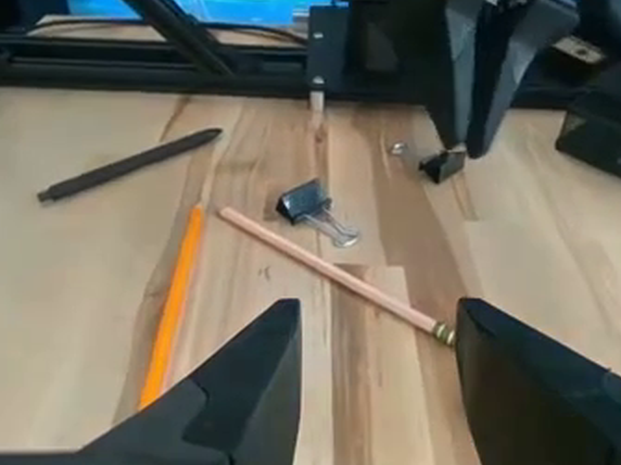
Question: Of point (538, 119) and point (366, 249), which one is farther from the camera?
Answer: Point (538, 119)

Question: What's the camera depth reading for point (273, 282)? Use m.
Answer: 0.345m

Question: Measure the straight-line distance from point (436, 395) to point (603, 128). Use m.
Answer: 0.281m

